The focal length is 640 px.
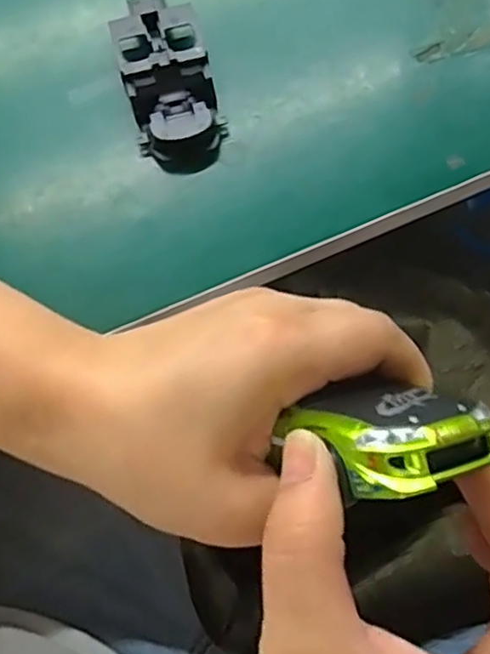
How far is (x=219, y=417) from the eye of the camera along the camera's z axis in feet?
0.638

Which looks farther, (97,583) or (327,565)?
(97,583)

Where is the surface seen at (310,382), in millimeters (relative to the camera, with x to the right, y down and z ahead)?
(20, 16, 199)

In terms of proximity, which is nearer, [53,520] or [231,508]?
[231,508]

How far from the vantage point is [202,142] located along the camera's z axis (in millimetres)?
299

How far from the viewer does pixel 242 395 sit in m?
0.194

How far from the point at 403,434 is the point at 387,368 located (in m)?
0.042

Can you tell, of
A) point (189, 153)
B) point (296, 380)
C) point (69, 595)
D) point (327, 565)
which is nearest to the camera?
point (327, 565)

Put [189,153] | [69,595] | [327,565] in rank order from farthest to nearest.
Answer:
[69,595], [189,153], [327,565]

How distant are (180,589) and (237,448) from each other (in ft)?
0.830

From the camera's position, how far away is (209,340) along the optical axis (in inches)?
7.98

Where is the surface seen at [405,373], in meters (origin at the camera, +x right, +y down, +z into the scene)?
(0.052, 0.015, 0.212)

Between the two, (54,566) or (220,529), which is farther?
(54,566)

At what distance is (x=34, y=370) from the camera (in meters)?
0.209

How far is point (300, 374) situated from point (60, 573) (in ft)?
0.970

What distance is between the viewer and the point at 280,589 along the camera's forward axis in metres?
0.167

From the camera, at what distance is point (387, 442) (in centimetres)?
17.1

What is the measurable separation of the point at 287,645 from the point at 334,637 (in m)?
0.012

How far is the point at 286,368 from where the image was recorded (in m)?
0.194

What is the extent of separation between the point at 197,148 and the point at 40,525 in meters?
0.268

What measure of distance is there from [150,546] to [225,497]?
9.87 inches

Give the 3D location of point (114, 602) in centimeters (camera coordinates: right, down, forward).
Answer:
(-7.9, 16.5, 41.7)

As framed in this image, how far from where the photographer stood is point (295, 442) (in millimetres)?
182
